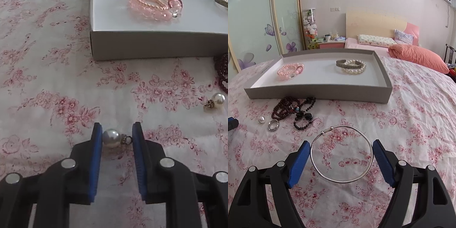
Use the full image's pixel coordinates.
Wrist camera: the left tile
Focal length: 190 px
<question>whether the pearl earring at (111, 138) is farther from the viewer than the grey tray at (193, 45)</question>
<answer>No</answer>
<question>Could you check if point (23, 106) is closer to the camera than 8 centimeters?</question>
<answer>No</answer>
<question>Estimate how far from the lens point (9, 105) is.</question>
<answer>14.5 centimeters</answer>
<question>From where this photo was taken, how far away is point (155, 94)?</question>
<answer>15.3 centimeters</answer>
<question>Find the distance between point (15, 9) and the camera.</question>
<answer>23.5 centimeters</answer>
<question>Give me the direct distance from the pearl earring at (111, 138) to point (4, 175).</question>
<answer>8.6 centimeters</answer>
